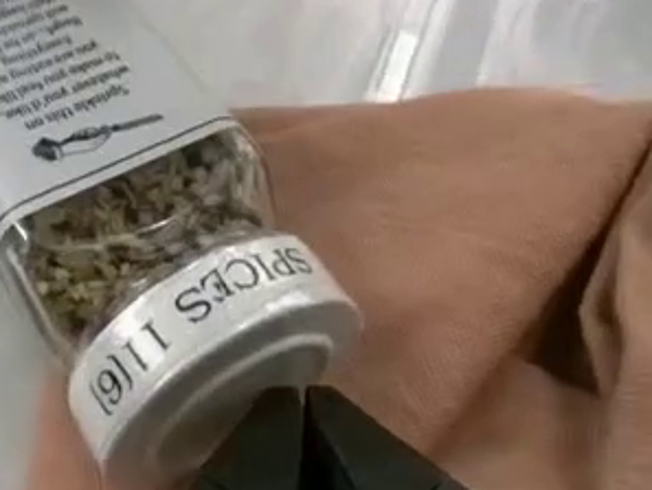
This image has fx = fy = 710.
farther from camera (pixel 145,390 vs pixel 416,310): pixel 416,310
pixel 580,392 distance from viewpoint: 13.3 cm
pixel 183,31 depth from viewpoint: 18.8 cm
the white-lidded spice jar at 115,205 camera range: 10.1 cm
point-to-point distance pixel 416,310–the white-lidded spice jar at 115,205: 5.7 cm
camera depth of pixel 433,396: 12.2 cm
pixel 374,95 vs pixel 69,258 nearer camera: pixel 69,258
